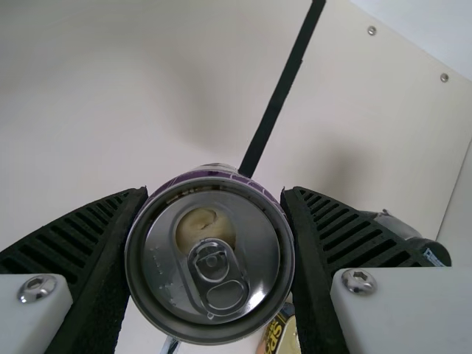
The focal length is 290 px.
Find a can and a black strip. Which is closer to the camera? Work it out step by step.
Can: pixel (210, 257), depth ~ 9.2 cm
Black strip: pixel (254, 151), depth ~ 36.9 cm
Compare the depths: 9.2 < 36.9
Answer: can
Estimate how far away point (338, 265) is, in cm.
7.5
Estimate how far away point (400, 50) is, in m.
0.42
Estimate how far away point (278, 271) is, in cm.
9.6
